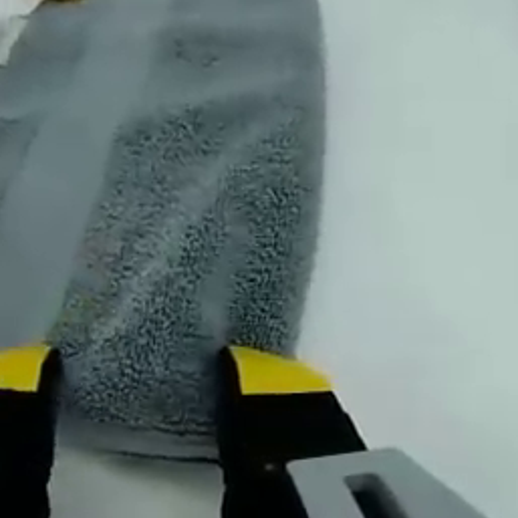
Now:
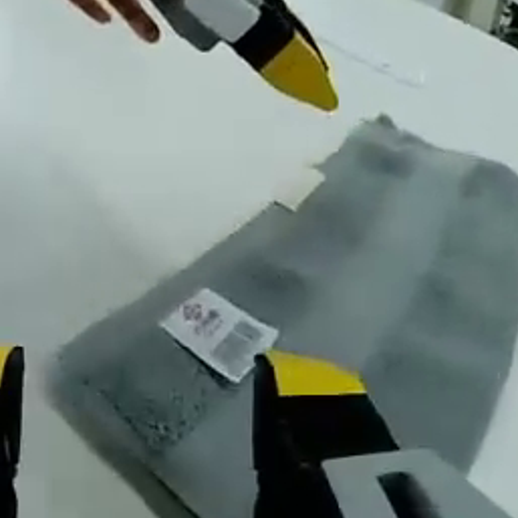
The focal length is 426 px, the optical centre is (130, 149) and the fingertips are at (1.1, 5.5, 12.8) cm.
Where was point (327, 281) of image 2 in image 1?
[56, 104]
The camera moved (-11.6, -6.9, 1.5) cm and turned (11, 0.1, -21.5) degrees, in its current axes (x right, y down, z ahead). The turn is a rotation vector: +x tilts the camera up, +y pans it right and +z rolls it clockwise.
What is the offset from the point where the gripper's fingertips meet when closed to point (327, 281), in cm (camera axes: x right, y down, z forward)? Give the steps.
In image 1: (56, 104)
Lens distortion: too large to triangulate
Depth by eye ≈ 19.0 cm
Right of the camera ≈ 9.9 cm
Down from the camera ≈ 6.6 cm
From the fingertips = (right, down, depth) - fingertips = (9.9, 6.6, 19.0) - (1.1, 5.5, 12.8) = (8.8, 1.1, 6.2) cm
Between the fingers? no
